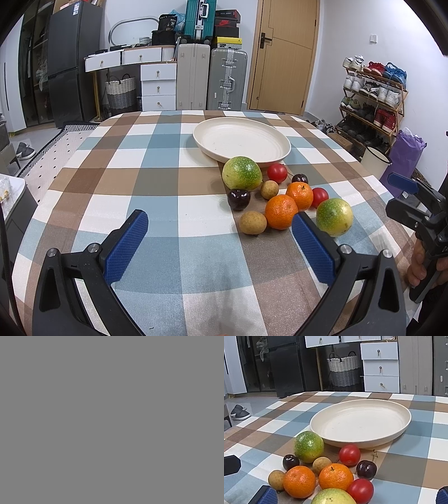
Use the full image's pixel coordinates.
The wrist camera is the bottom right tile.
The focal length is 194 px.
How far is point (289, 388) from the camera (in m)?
2.21
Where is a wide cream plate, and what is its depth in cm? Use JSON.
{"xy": [398, 413], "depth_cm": 40.2}
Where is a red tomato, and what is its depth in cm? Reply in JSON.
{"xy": [361, 491], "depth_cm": 20.4}
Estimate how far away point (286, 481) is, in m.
0.22
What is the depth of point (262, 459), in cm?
31.7
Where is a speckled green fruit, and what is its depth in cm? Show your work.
Pixel: (308, 446)
Edges: (296, 456), (320, 436)
Size in the image = sqrt((320 - 296)^2 + (456 - 436)^2) = 31 px
Physical size: about 4.6 cm
Depth = focal length * physical size / size in the image = 194 * 4.6 / 31 = 28.8 cm
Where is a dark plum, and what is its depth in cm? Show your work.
Pixel: (366, 469)
Edges: (356, 467), (376, 471)
Size in the image = sqrt((376 - 356)^2 + (471 - 467)^2) = 20 px
Physical size: about 2.7 cm
Depth = focal length * physical size / size in the image = 194 * 2.7 / 20 = 26.2 cm
